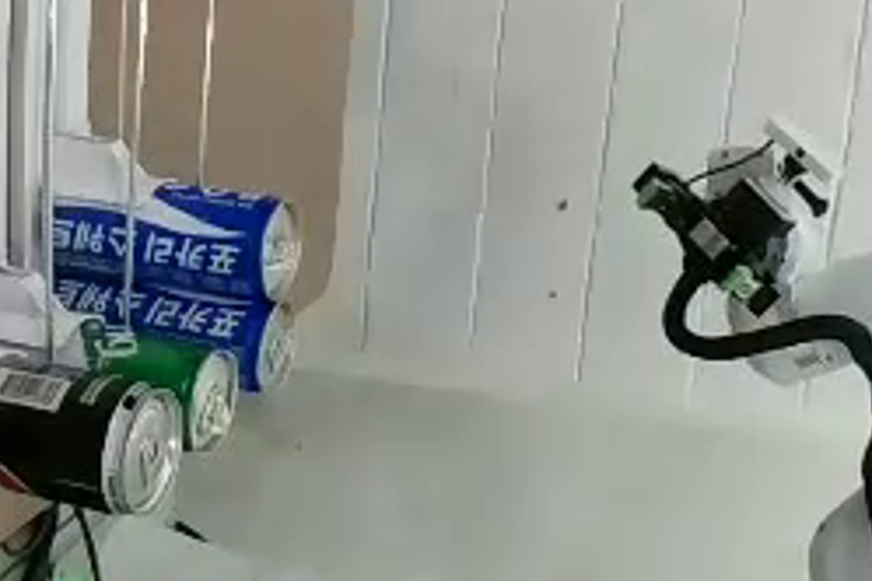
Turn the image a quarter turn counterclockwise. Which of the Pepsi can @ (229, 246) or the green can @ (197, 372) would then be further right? the green can
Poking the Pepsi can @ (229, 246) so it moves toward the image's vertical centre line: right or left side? left
